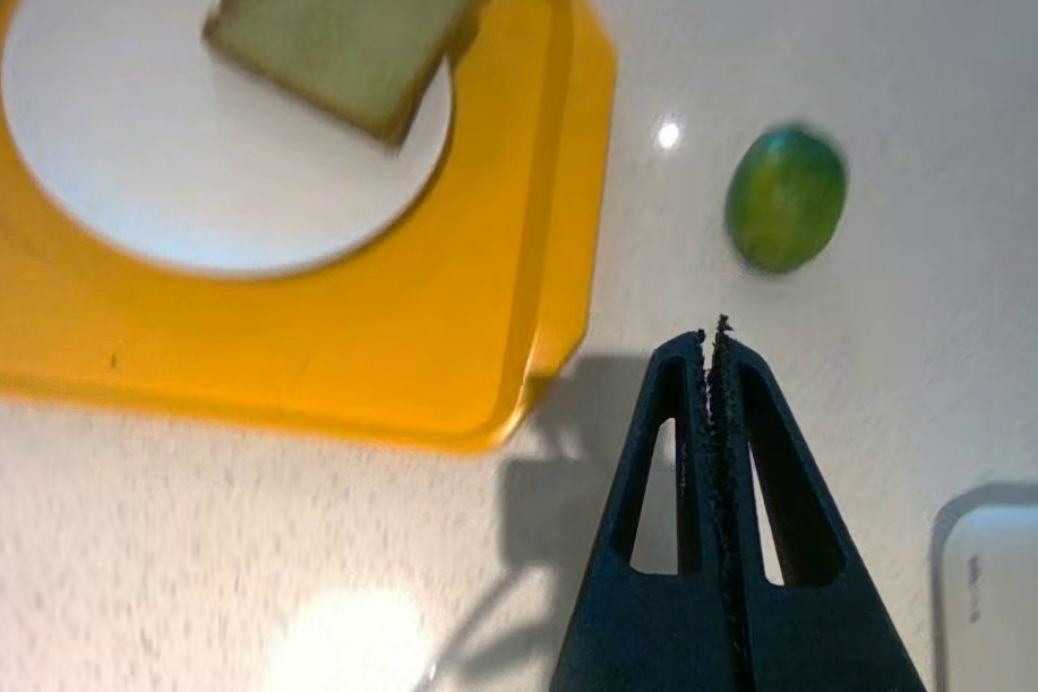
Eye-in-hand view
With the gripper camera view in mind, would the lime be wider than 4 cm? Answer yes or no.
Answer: Yes.
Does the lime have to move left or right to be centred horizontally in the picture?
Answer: Left.
